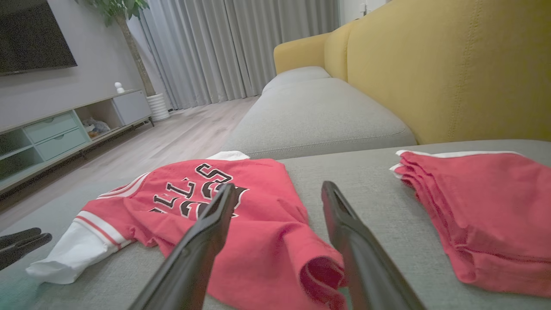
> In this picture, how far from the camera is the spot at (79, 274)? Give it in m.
~0.230 meters
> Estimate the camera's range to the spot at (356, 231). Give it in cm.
~7.6 centimeters
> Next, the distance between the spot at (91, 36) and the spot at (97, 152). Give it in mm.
~1416 millimeters
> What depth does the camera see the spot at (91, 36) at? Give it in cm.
~240.3 centimeters
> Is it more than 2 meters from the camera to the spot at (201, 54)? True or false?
true
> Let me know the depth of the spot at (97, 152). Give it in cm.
~226.7 centimeters
